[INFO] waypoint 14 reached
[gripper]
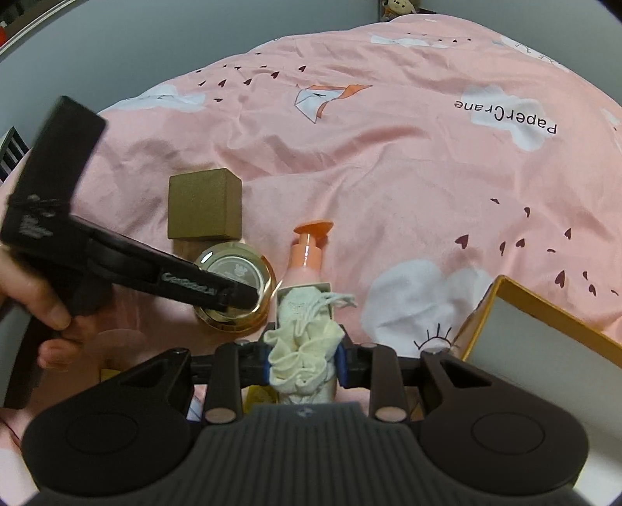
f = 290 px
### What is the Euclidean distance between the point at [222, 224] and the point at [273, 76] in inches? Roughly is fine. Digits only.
12

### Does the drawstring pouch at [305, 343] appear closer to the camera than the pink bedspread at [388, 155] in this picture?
yes

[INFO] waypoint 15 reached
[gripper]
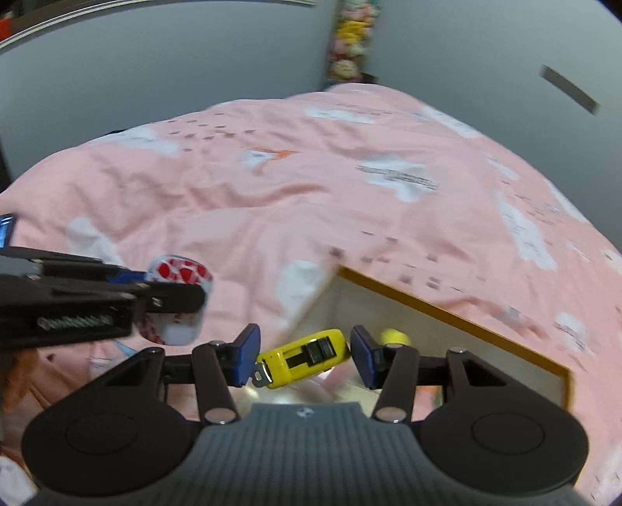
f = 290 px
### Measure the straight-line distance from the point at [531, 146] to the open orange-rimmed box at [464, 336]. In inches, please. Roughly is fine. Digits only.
74

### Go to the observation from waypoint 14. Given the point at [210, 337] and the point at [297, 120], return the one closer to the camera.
point at [210, 337]

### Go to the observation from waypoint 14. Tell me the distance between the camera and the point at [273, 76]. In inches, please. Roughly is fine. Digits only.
15

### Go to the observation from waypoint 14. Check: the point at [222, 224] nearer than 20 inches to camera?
yes

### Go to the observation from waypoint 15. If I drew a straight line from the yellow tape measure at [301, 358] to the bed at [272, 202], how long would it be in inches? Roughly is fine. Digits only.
14

